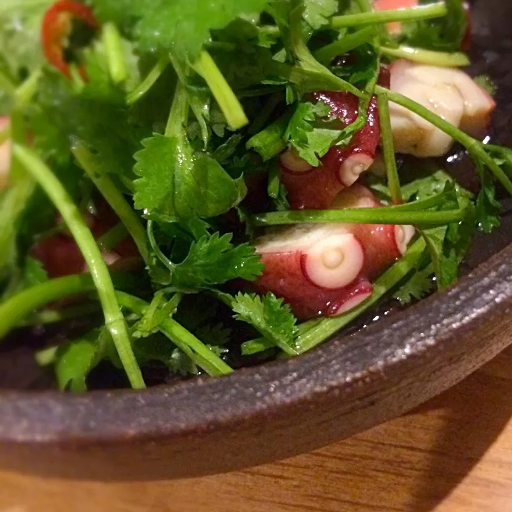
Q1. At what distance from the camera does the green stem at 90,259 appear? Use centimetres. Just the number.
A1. 17.2

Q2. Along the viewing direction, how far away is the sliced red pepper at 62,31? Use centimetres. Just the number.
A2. 21.6

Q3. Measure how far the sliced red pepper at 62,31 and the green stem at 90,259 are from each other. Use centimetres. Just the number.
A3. 6.3

